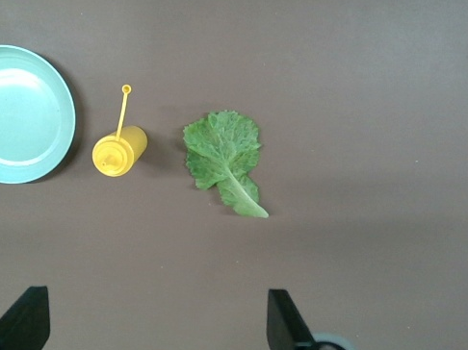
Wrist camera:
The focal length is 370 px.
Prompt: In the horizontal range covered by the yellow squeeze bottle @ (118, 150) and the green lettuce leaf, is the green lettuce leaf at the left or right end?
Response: right

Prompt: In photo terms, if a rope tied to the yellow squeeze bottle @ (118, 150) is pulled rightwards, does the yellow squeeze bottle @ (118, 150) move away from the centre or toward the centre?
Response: toward the centre

